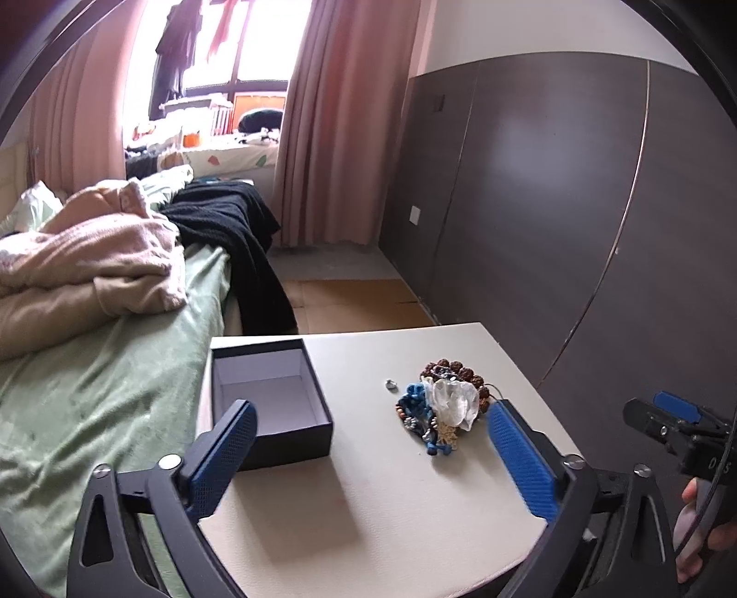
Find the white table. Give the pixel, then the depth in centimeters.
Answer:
(377, 486), 23.0 centimeters

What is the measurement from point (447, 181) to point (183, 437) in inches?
47.46

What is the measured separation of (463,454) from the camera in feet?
0.882

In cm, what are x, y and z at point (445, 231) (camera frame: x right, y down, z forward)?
(31.4, -37.2, 111.8)

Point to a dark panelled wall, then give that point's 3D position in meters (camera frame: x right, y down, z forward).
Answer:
(576, 207), at (0.523, -0.285, 0.536)

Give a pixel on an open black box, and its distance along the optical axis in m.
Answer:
(270, 399), 0.287 m

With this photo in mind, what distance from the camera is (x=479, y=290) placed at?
3.120 feet

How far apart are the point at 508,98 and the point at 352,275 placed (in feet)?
3.715

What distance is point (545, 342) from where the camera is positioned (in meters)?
0.680

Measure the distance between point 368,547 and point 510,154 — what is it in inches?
39.65

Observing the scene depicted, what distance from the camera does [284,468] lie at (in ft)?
0.748

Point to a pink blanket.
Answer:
(88,267)

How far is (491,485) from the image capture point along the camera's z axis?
0.779 ft

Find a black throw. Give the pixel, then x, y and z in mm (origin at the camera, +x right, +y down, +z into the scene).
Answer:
(230, 235), at (-354, -212, 631)

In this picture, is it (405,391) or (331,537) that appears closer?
(331,537)

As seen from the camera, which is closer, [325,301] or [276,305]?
[276,305]

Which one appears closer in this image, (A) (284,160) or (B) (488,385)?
(B) (488,385)

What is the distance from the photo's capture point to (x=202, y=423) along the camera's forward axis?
0.244 meters

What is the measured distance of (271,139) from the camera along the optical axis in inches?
50.90

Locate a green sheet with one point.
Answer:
(91, 390)

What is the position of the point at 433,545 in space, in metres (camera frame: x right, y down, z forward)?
(0.055, 0.196, 0.183)

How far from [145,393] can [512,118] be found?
1.118 metres

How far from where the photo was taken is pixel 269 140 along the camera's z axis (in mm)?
1290
